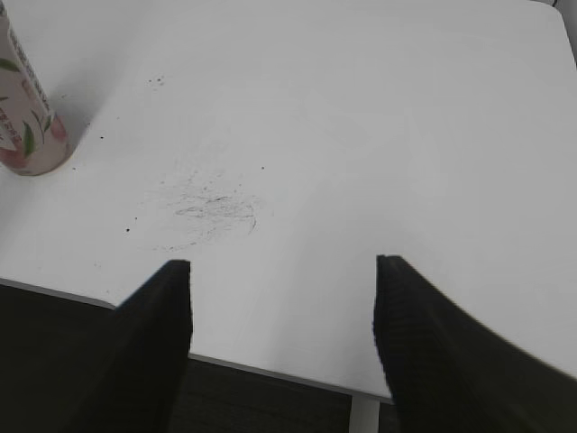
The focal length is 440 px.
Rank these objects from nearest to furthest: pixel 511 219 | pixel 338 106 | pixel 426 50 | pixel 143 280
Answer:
1. pixel 143 280
2. pixel 511 219
3. pixel 338 106
4. pixel 426 50

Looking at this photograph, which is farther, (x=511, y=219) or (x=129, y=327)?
(x=511, y=219)

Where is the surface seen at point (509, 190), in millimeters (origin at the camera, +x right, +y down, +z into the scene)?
(212, -9, 432)

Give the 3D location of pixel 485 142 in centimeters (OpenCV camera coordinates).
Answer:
(20.4, -6.0, 46.7)

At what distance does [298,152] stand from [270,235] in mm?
103

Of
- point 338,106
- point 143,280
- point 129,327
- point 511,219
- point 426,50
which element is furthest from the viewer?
point 426,50

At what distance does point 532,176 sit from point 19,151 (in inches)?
18.91

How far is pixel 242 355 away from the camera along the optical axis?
33.1cm

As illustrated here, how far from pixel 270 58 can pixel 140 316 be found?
0.484 metres

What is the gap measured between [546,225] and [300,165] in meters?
0.235

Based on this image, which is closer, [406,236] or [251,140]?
[406,236]

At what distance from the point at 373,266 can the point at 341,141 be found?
0.475 feet

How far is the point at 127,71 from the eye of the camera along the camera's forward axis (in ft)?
1.654

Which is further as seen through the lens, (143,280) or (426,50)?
(426,50)

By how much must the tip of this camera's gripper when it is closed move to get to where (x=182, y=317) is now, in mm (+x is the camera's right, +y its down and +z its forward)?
(-25, 3, -13)

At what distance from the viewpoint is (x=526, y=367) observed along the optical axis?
71mm

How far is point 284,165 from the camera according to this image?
438 mm

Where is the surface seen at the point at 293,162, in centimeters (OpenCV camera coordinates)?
(0.3, -3.7, 44.1)

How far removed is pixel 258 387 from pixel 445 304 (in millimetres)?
1055

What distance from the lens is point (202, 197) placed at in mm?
411

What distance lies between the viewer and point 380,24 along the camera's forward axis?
0.580m

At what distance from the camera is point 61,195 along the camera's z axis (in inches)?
15.96

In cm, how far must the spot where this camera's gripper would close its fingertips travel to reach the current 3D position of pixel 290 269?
25.5

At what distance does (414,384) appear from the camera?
3.63 inches

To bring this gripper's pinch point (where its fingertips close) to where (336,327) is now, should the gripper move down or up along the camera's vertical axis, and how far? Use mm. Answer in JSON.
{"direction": "down", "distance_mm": 75}

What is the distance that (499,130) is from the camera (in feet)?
1.572

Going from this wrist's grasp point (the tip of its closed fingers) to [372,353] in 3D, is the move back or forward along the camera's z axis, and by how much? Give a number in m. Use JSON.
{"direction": "forward", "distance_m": 0.216}
